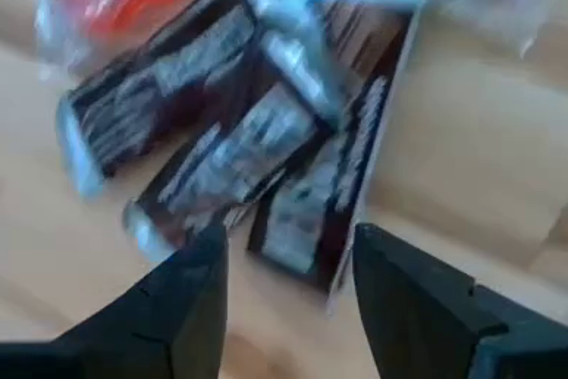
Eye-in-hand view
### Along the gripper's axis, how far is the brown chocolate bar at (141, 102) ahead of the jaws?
approximately 1.4 in

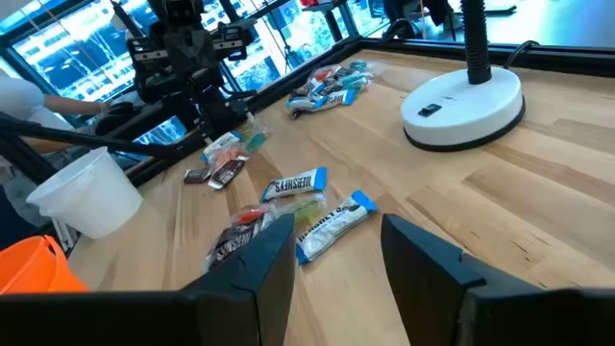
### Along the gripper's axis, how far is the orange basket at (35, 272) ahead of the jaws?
approximately 5.1 in

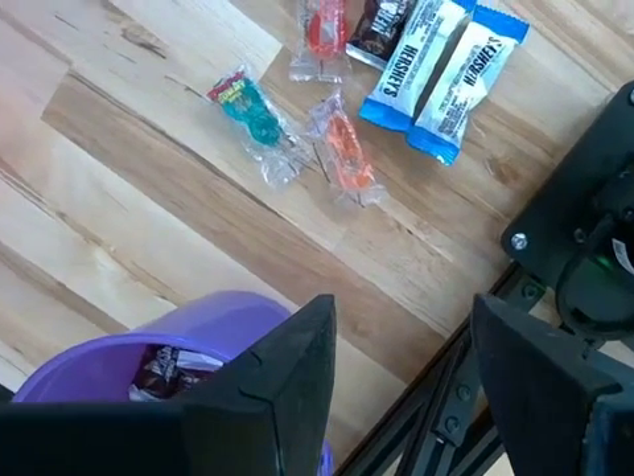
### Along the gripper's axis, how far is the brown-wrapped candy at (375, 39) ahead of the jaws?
approximately 7.2 in

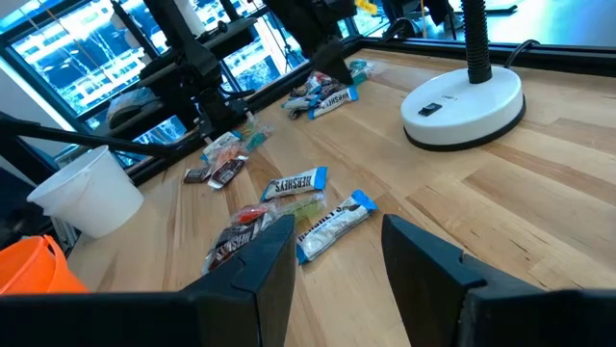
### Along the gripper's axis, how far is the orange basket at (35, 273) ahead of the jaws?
approximately 5.1 in

